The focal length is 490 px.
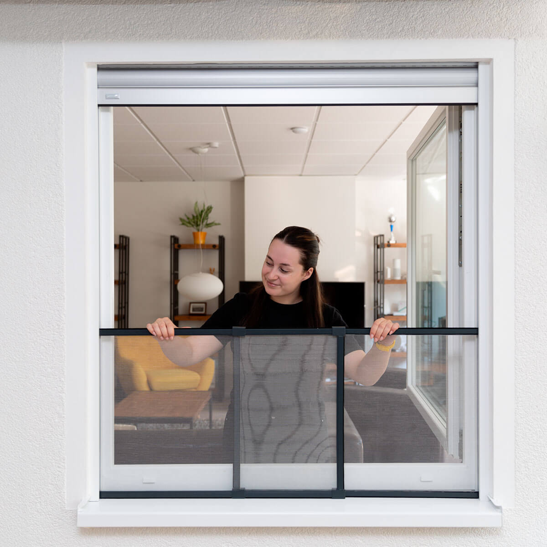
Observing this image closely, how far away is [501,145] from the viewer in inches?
49.1

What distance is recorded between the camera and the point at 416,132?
3.55 metres

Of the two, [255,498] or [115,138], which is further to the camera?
[115,138]

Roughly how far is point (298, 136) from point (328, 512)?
2.90m

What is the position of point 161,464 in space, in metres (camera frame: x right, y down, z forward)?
(-0.30, 0.51, 1.31)

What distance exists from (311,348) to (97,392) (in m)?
0.58

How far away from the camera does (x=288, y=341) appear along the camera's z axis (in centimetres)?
128

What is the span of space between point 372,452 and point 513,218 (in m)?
0.72

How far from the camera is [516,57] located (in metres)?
1.25

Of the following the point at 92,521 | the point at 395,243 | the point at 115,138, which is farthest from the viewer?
the point at 395,243

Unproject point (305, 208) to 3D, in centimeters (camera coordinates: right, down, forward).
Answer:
(33, -68, 505)

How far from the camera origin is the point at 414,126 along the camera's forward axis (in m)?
3.40

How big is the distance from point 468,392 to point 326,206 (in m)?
3.89

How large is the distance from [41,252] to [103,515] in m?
0.69

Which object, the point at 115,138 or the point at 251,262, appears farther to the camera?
the point at 251,262

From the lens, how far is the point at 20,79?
1.26 meters

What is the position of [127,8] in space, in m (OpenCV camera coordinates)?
(-0.38, -0.68, 1.25)

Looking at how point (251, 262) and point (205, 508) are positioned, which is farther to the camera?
point (251, 262)

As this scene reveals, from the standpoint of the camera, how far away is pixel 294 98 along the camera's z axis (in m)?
1.28

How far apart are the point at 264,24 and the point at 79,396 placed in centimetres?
107

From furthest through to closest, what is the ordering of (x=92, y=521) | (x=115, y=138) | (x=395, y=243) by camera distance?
(x=395, y=243), (x=115, y=138), (x=92, y=521)

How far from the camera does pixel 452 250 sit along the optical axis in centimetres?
141

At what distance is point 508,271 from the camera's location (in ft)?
4.09
